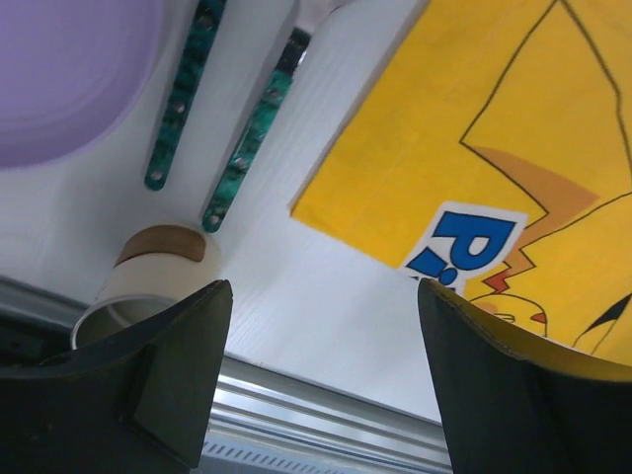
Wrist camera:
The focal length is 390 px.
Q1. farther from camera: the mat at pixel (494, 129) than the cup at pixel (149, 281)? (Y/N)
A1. Y.

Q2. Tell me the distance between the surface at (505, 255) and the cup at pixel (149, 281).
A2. 26.4 centimeters.

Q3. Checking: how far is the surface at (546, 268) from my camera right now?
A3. 32.6 centimeters.

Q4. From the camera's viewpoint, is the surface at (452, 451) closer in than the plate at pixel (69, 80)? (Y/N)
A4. Y.

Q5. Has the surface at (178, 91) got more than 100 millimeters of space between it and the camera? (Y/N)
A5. Y.

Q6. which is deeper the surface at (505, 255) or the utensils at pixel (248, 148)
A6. The surface at (505, 255).

